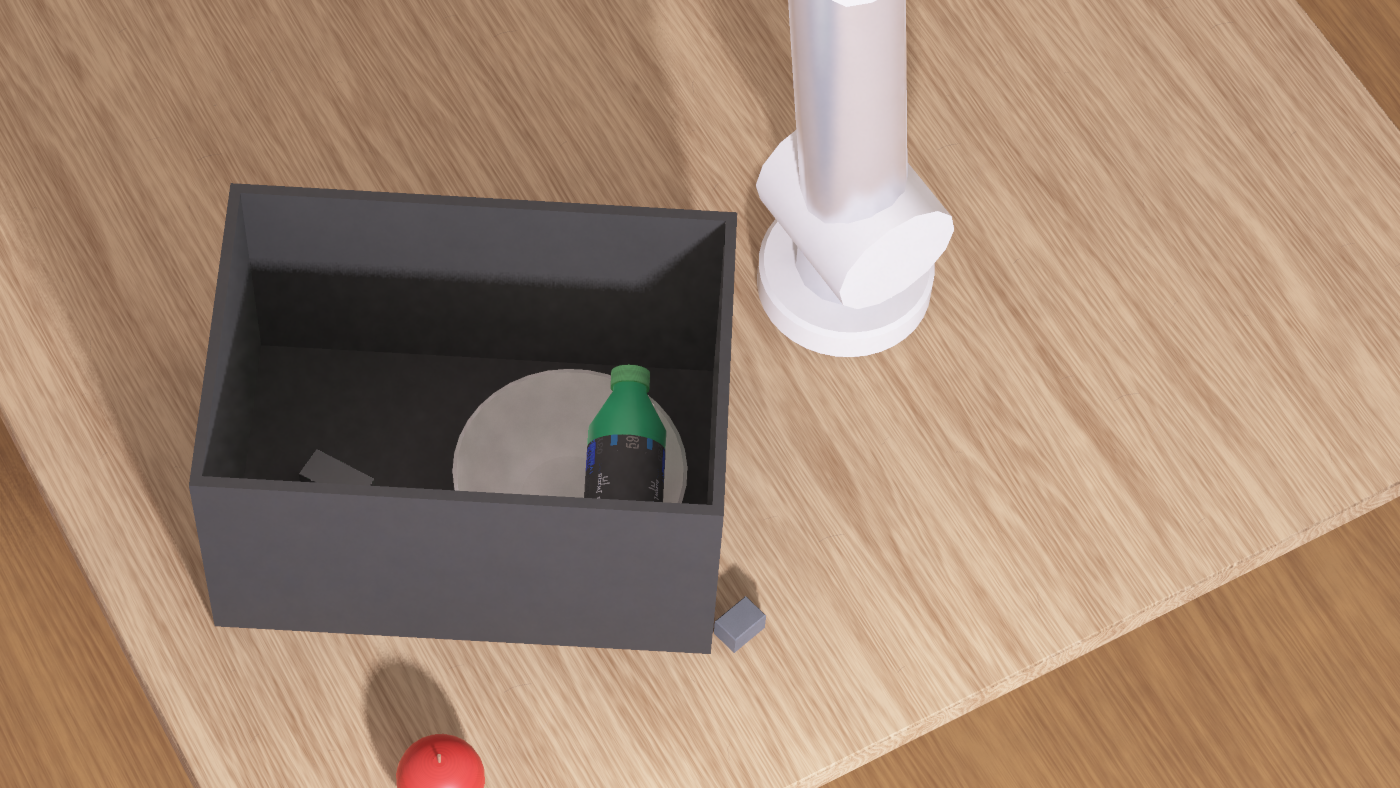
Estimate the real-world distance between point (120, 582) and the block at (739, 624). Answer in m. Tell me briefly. That's roughly 0.48 m.
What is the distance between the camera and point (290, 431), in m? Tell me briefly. Roughly 2.68 m.
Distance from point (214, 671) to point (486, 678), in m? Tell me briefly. About 0.21 m, straight-line.
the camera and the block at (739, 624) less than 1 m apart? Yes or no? no
